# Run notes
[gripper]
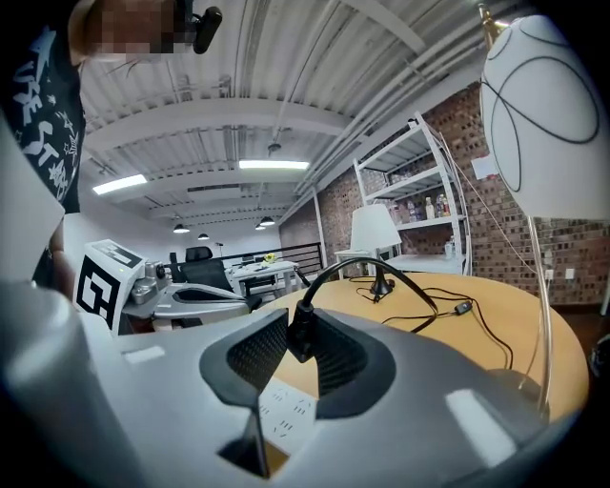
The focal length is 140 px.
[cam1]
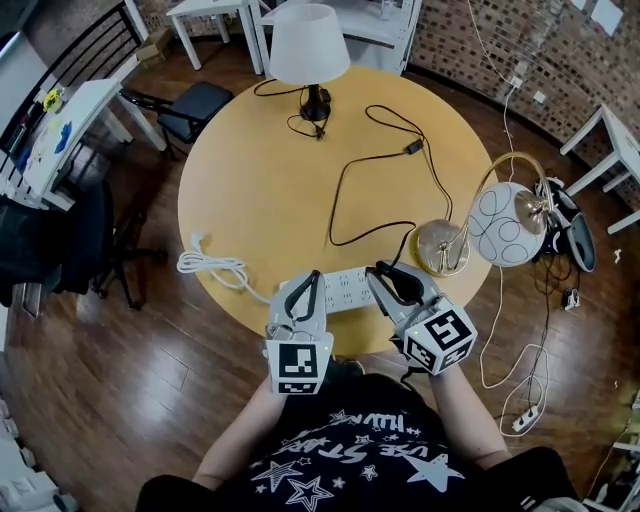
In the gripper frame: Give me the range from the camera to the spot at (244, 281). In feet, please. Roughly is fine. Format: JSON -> {"answer_ft": 5}
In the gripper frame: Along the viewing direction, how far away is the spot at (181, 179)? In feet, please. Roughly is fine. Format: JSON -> {"answer_ft": 8}
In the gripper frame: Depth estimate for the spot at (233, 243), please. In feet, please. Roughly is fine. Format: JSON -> {"answer_ft": 15}
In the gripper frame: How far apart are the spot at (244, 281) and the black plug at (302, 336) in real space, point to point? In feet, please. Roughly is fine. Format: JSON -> {"answer_ft": 5}
